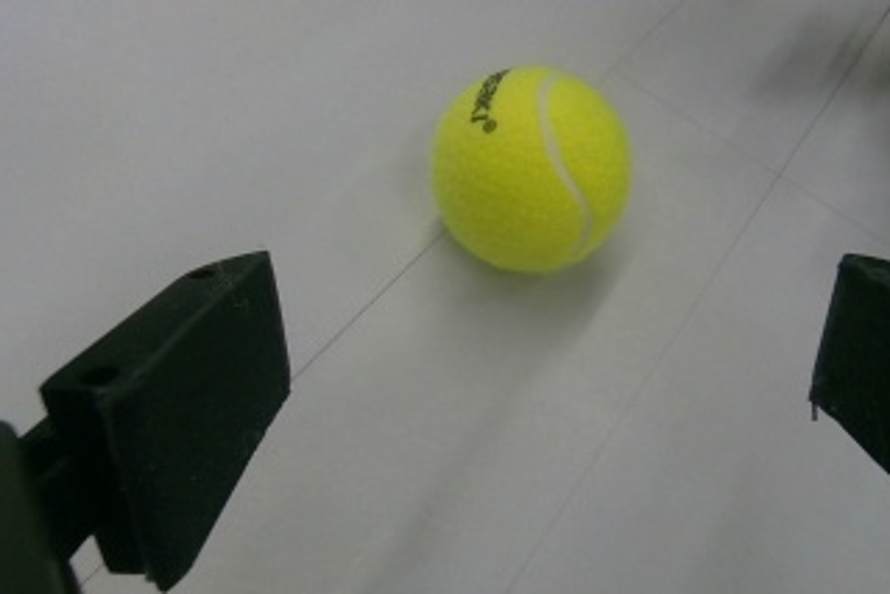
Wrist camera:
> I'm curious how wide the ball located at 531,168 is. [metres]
0.062 metres wide.
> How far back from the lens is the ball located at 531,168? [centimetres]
17.5 centimetres from the camera.
